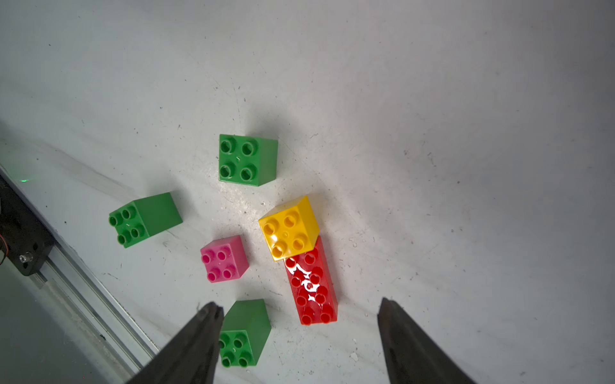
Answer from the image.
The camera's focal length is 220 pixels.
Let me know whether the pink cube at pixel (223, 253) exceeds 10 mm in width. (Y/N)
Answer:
Y
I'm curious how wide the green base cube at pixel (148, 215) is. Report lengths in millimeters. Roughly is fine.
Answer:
31 mm
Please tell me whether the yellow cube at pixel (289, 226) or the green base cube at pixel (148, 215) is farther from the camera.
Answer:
The green base cube
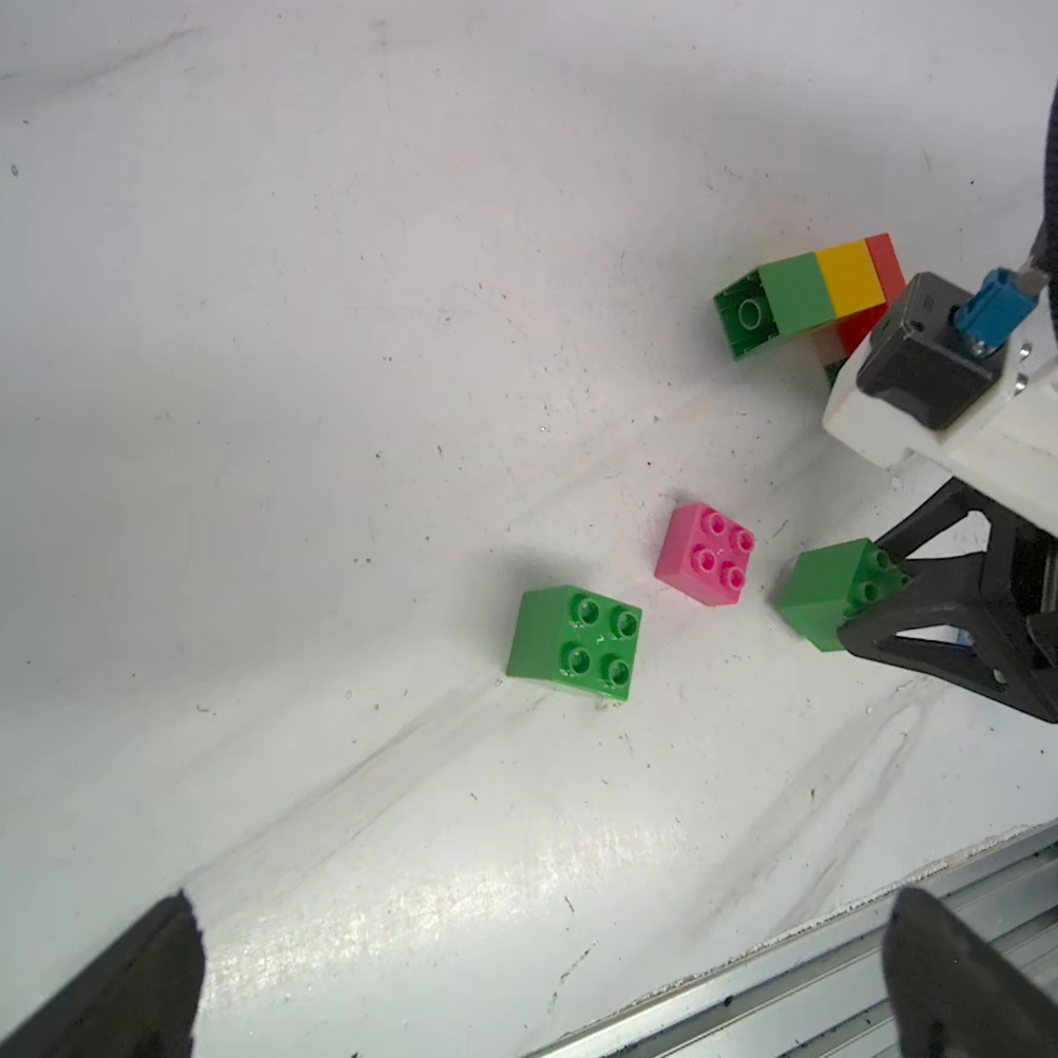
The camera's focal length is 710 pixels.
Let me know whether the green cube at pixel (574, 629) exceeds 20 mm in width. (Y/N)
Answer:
Y
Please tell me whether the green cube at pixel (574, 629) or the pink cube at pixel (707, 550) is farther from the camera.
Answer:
The pink cube
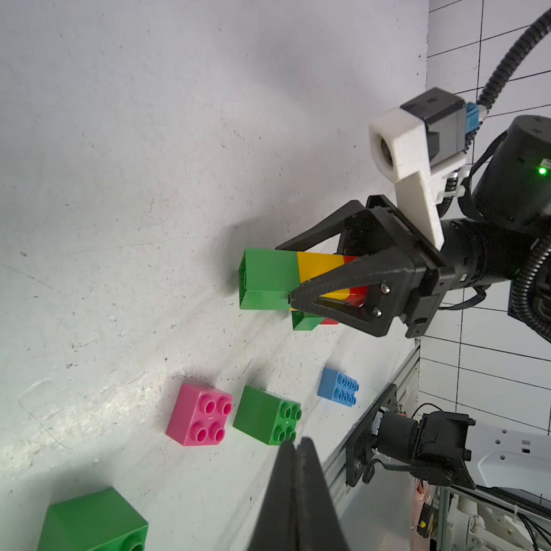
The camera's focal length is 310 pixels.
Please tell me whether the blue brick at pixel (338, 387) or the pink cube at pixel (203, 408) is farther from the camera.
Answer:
The blue brick
